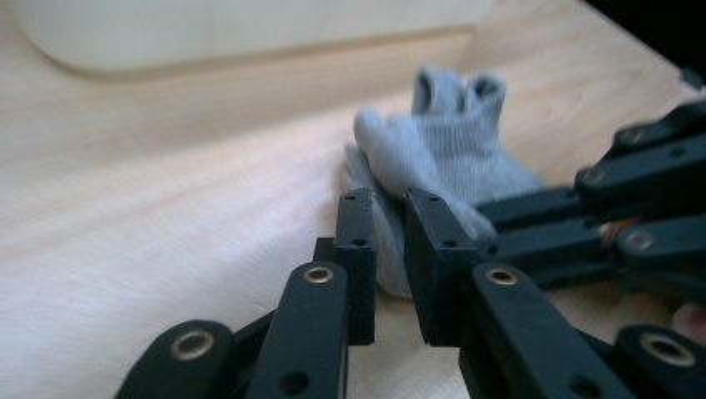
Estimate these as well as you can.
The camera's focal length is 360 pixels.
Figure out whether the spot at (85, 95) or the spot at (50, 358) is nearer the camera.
The closer one is the spot at (50, 358).
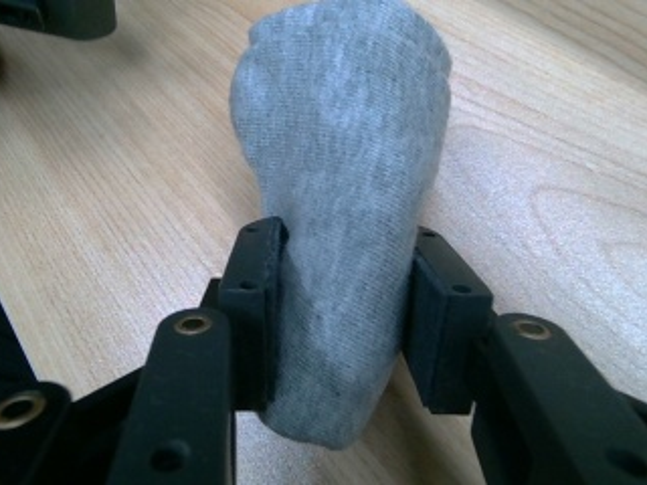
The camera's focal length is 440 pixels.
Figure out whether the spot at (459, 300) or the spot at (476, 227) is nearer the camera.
The closer one is the spot at (459, 300).
